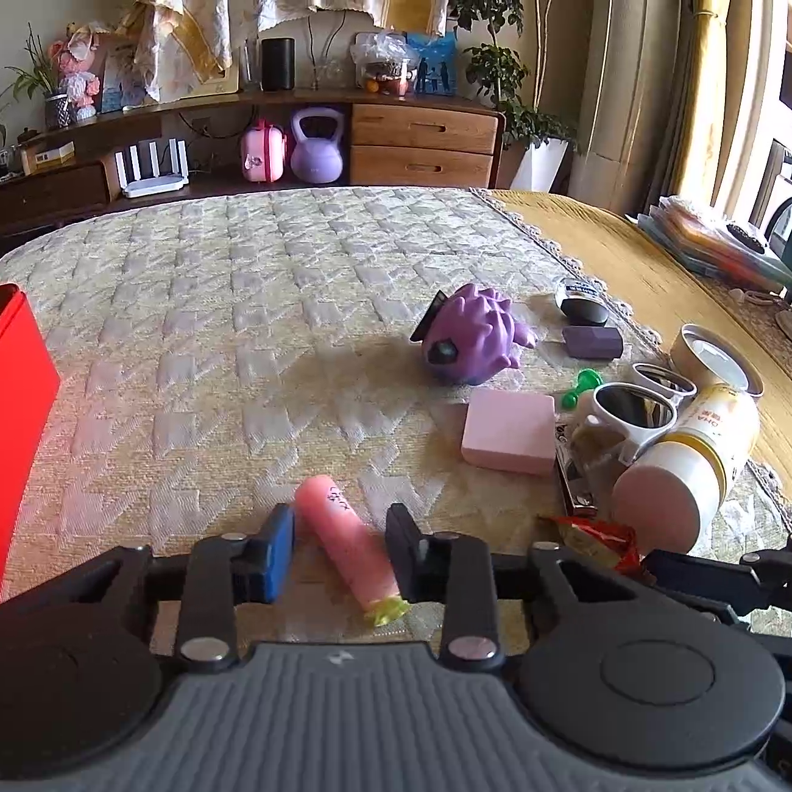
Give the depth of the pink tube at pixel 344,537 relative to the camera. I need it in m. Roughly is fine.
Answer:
0.15 m
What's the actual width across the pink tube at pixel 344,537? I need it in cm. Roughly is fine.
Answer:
2 cm
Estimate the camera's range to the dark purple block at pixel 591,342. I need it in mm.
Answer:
244 mm
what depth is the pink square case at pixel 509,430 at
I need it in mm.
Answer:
193 mm
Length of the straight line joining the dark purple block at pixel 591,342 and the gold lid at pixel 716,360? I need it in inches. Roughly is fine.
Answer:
4 in
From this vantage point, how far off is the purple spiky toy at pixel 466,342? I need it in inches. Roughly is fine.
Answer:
8 in
